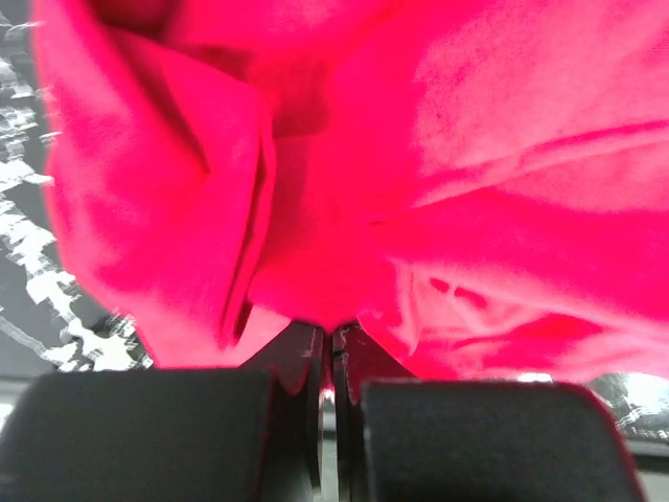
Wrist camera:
The 3D distance between the point at (516,32) and the point at (362,362) comes to 10 cm.
The depth of the point at (513,253) is 14 cm.
Looking through the camera, the point at (477,339) is about 19 cm away.
Ranking the point at (109,184) and the point at (362,362) by depth, the farther comes out as the point at (109,184).
The point at (41,119) is at a depth of 16 cm.
The photo places the point at (459,108) at a depth of 12 cm.
